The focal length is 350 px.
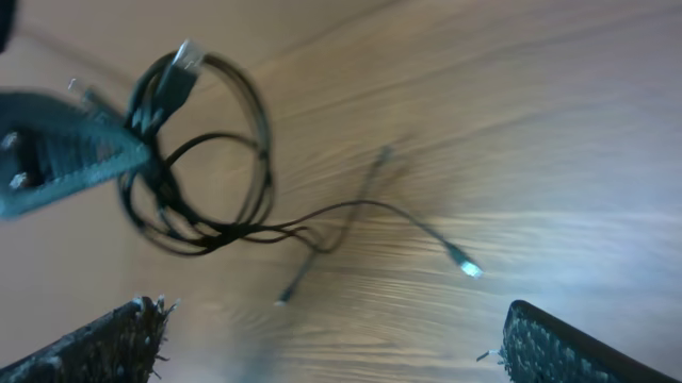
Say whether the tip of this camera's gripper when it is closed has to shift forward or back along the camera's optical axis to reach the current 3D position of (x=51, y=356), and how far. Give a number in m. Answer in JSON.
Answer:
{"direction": "back", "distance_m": 0.034}

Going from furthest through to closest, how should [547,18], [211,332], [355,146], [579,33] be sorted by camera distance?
[211,332] → [355,146] → [547,18] → [579,33]

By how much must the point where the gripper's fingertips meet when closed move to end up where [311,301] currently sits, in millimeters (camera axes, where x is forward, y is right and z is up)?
(444, -41, -140)

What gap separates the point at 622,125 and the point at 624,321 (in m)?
0.193

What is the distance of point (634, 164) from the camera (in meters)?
0.335

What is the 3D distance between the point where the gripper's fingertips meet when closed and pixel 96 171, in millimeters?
170

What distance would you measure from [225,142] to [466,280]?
0.624 metres

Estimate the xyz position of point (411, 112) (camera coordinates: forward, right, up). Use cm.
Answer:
(51.2, 11.0, 11.5)

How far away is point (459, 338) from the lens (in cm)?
39.3

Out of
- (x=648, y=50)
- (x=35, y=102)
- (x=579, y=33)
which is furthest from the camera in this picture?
(x=579, y=33)

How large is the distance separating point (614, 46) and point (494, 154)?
0.539 feet

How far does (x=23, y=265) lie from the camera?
2.581ft

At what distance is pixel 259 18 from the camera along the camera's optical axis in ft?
2.209

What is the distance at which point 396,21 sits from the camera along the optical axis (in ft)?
1.889

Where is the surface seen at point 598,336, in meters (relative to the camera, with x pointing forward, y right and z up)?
(0.320, 0.243, -0.137)

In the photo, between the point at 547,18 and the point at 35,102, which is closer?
the point at 35,102

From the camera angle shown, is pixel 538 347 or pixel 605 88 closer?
pixel 538 347

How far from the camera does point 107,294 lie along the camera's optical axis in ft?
2.991

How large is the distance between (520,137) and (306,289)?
0.375 metres

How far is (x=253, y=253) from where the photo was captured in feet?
2.141

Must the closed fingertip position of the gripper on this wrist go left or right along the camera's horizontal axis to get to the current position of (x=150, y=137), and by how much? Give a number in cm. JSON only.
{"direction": "left", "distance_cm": 10.8}

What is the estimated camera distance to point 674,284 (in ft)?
0.978

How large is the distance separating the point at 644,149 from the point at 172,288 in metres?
0.869

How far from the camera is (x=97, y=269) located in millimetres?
899

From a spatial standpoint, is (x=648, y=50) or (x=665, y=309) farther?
(x=648, y=50)

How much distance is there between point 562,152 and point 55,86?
1093 mm

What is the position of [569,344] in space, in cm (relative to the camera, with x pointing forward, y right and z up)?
(7.1, 4.8, -3.2)
